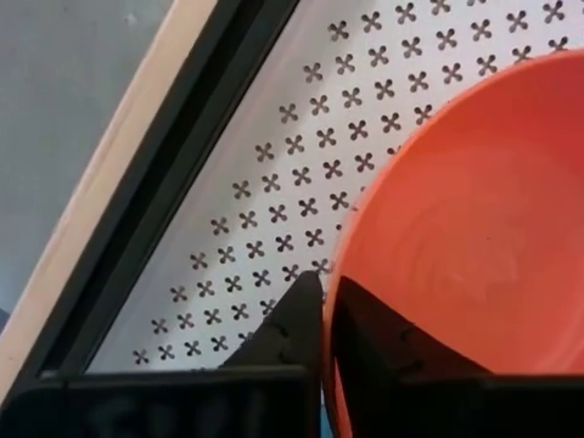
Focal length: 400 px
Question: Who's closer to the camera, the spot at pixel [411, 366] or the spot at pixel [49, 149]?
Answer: spot at pixel [411, 366]

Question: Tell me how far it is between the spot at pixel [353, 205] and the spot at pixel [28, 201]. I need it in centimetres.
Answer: 120.9

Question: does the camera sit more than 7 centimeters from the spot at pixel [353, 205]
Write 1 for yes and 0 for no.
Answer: 1

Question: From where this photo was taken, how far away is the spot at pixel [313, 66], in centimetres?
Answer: 13.5

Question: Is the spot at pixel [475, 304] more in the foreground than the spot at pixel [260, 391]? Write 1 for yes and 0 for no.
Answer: 0

